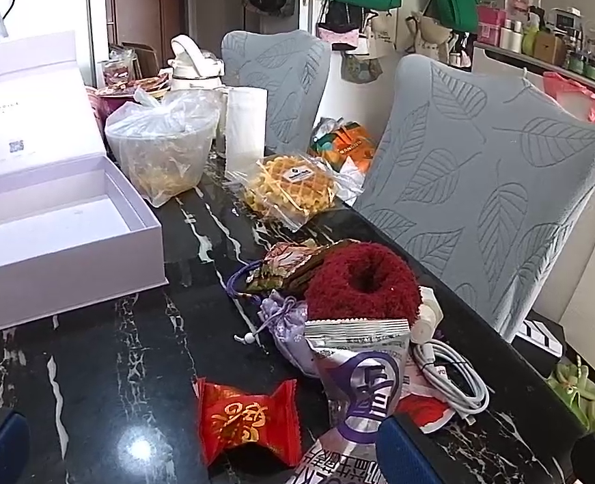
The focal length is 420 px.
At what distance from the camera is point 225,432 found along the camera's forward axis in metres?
0.207

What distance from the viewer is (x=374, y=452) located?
19.3cm

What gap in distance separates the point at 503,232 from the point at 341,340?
1.495 ft

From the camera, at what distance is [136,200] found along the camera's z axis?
38.4cm

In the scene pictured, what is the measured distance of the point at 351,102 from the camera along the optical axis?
2.319 m

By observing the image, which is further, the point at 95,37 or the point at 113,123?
the point at 95,37

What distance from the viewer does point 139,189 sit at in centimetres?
48.0

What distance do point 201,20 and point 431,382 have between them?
12.709 feet

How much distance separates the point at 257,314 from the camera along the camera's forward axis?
0.335 meters

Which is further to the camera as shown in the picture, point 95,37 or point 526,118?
point 95,37

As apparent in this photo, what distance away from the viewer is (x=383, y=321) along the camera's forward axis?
0.811 feet

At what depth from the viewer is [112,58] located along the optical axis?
0.887 m

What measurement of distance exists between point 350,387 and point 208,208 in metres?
0.324

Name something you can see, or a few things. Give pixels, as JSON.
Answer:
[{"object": "red scrunchie", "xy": [361, 284]}]

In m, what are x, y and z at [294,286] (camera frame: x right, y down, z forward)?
(-0.002, 0.032, 0.304)

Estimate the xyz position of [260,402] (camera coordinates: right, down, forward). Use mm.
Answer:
(-18, 87, 216)

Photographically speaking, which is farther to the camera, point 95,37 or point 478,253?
point 95,37

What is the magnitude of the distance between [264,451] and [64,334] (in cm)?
18.0
